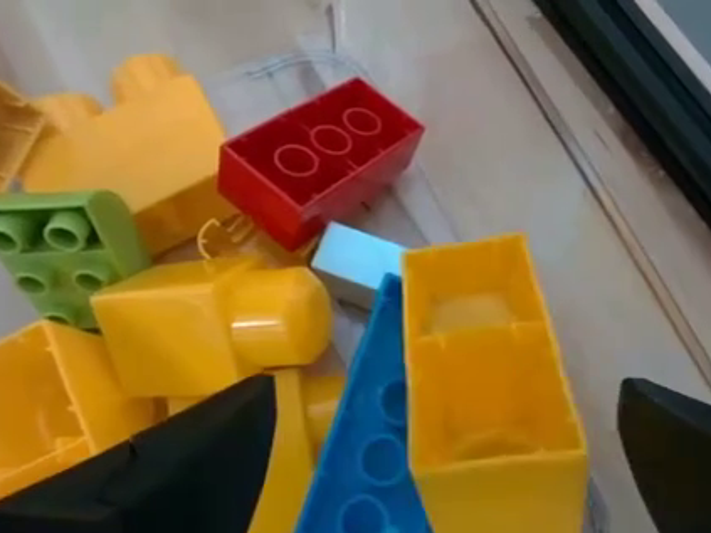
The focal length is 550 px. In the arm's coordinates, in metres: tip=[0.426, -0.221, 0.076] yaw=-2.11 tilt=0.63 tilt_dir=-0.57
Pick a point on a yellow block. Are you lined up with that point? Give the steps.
Yellow block: pixel (481, 379)
Spot straight below the gripper: (446, 402)
Gap right in the image ≈ 0.008 m
Gap up in the image ≈ 0.006 m
Image right, in the arm's axes = (cos(yaw), sin(yaw)) = (cos(-2.11), sin(-2.11)) = (-0.513, -0.858)
Image up, in the arm's axes = (-sin(yaw), cos(yaw)) = (0.858, -0.513)
Move = gap right · image right + gap up · image up = 0.008 · (-0.513, -0.858) + 0.006 · (0.858, -0.513) = (0.001, -0.010) m
New position = tip + move = (0.426, -0.221) + (0.001, -0.010) = (0.427, -0.231) m
Distance to move = √(0.001² + (-0.010)²) = 0.010 m
Lined up (within 0.02 m)? 0.010 < 0.02, so yes
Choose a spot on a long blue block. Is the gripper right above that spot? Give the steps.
Long blue block: pixel (373, 488)
Spot straight below the gripper: (446, 402)
Gap right in the image ≈ -0.016 m
Gap up in the image ≈ -0.019 m
Image right, in the arm's axes = (cos(yaw), sin(yaw)) = (cos(-2.11), sin(-2.11)) = (-0.513, -0.858)
Image up, in the arm's axes = (-sin(yaw), cos(yaw)) = (0.858, -0.513)
Move = gap right · image right + gap up · image up = -0.016 · (-0.513, -0.858) + (-0.019) · (0.858, -0.513) = (-0.008, 0.023) m
New position = tip + move = (0.426, -0.221) + (-0.008, 0.023) = (0.418, -0.198) m
Distance to move = √((-0.008)² + 0.023²) = 0.024 m
Lined up (within 0.02 m)? 0.024 ≥ 0.02, so no
